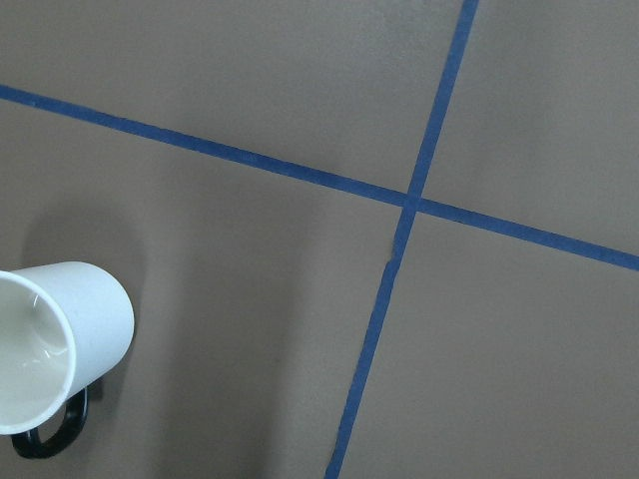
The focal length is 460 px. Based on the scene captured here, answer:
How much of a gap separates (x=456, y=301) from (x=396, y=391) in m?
0.079

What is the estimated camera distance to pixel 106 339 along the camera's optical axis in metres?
0.306

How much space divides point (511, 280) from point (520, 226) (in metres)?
0.039

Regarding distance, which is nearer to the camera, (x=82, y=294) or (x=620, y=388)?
(x=82, y=294)

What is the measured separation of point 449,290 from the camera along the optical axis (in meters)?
0.331

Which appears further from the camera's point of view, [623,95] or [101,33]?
[101,33]

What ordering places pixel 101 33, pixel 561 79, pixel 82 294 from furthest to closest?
pixel 101 33, pixel 561 79, pixel 82 294

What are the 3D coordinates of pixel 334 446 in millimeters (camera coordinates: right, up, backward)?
(11, -156, -345)

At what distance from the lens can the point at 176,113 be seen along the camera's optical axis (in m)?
0.336

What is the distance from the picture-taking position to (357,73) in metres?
0.325

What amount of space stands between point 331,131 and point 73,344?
0.214 m

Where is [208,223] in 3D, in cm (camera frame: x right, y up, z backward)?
(-8.3, 1.1, -34.0)

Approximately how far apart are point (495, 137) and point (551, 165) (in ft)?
0.142

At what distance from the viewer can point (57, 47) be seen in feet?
1.113

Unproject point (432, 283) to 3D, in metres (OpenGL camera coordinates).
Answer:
(0.081, -0.033, -0.332)

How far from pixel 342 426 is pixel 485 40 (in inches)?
11.59

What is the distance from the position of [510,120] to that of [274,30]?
0.178 m

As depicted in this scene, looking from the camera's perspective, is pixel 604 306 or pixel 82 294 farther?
pixel 604 306

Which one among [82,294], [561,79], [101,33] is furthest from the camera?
[101,33]

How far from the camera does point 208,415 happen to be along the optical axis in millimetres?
351

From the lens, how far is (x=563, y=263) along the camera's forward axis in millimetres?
324

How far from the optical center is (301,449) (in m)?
0.347

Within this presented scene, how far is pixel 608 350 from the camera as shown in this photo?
0.327m
